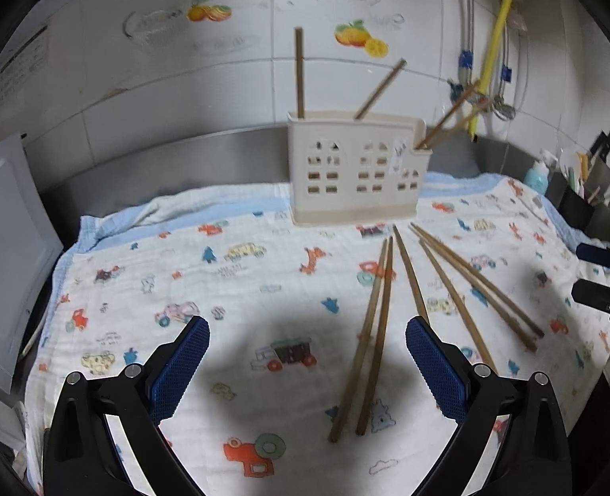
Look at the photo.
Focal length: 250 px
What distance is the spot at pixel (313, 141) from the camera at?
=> ~25.2 centimetres
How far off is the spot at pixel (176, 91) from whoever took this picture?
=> ~27.6 centimetres
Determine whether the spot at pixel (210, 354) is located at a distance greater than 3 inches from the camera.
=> yep
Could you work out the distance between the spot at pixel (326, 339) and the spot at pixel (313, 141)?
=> ~20.3 centimetres
